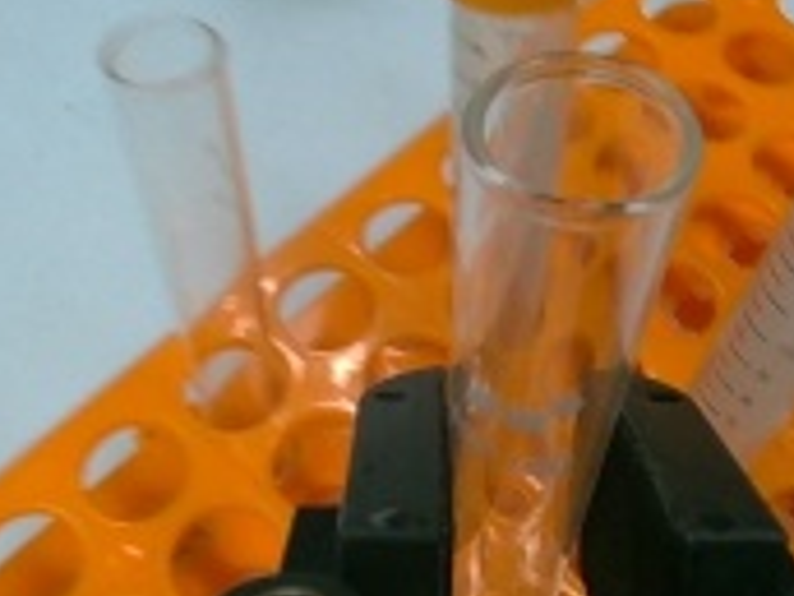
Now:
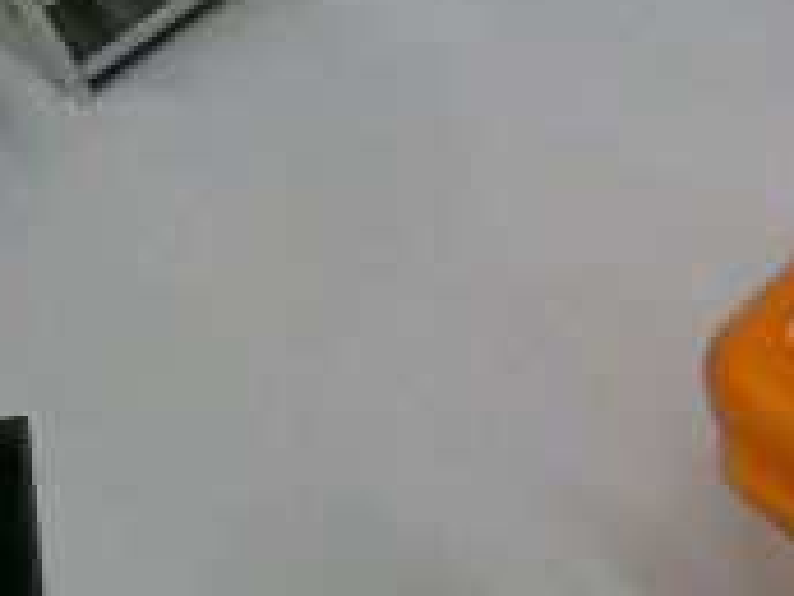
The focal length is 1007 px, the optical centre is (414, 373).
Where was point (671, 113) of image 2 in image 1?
[71, 174]
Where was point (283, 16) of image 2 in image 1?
out of view
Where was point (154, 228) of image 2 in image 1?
out of view
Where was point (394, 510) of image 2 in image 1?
out of view
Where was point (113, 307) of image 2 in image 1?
out of view
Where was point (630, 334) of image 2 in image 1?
out of view
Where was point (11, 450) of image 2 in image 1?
on the gripper
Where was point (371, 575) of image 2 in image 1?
out of view
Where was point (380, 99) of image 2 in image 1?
out of view
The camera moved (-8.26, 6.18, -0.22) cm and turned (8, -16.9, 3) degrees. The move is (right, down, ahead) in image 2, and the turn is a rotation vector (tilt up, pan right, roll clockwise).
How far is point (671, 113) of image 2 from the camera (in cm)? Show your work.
Same point in image 1: (71, 174)
Lens distortion: small
Without the rotation = (71, 174) rotated by (-8, 16.9, -3) degrees = (378, 334)
Disparity in x = 378 - 671 = -293 px
Pixels from centre = 378 - 414 = -36 px
Depth = (focal length * move right - pixels from centre * move ahead) / disparity = (1007 * (-8.26) - (-36) * (-0.22)) / (-293) = (-8317.82 - 7.92) / (-293) = -8325.74 / (-293) = 28.4 cm
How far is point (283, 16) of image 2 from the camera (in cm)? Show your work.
Same point in image 1: out of view, so can't triangulate
Estimated depth ~ 36.6 cm
